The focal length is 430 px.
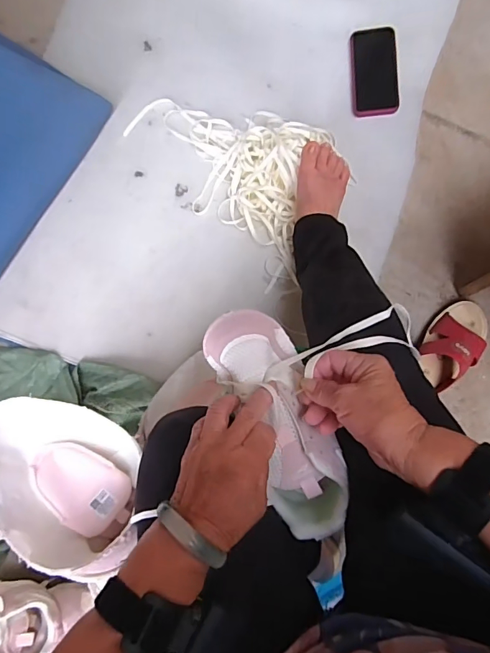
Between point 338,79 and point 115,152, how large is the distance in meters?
0.457

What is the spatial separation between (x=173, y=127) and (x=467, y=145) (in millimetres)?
552

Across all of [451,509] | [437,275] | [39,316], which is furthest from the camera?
[39,316]

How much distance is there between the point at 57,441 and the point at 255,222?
1.618 ft

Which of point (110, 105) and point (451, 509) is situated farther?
point (110, 105)

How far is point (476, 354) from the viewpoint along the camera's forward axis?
0.678 meters

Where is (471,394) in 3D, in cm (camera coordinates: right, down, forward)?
(38.4, 11.5, 72.4)

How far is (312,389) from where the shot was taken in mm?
376

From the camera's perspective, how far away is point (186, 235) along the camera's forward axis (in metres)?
0.816

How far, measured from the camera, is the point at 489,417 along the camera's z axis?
2.344ft

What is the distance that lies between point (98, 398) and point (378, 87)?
0.764 meters

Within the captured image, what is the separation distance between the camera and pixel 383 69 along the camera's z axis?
2.564 feet

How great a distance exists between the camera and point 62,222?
0.851 m

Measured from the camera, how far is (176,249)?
81.6cm

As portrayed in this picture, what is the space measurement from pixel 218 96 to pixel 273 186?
252 millimetres

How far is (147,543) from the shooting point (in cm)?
32.1

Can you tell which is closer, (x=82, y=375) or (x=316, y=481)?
(x=316, y=481)

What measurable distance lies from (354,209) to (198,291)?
0.327 m

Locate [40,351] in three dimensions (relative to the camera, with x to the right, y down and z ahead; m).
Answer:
(-0.392, 0.047, 0.817)

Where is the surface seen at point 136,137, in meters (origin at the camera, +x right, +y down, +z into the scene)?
(-0.218, -0.379, 0.856)

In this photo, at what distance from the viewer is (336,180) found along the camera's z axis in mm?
701

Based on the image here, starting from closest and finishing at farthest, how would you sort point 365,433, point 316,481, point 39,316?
point 365,433 < point 316,481 < point 39,316

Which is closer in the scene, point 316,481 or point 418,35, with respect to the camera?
point 316,481
